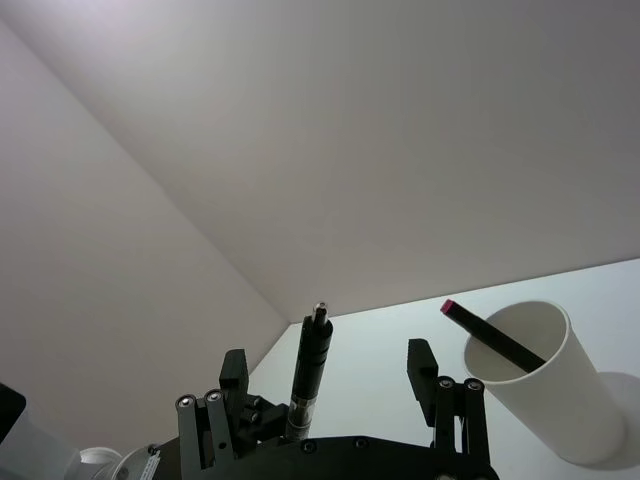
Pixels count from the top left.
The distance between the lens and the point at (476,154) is 18.6 in.
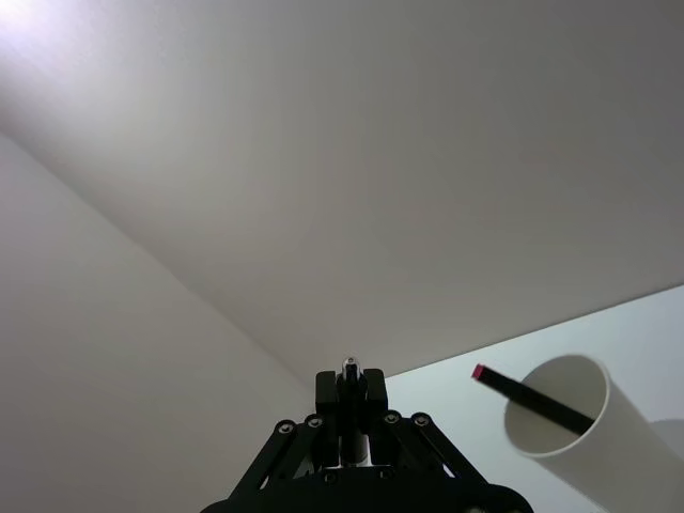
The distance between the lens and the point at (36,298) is 30.4 in.
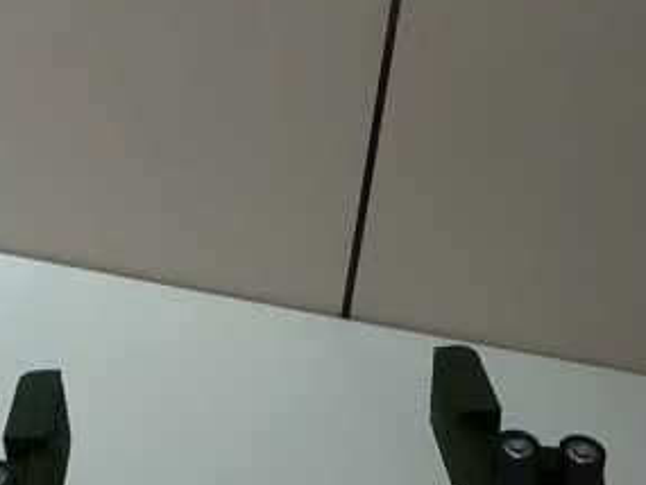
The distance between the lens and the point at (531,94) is 15.9 in.
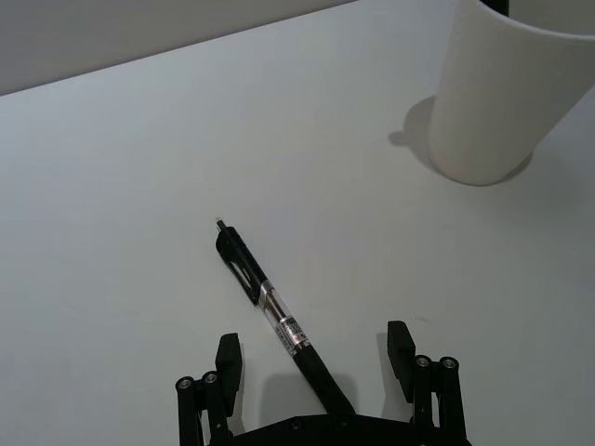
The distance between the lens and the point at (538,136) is 8.3 in.
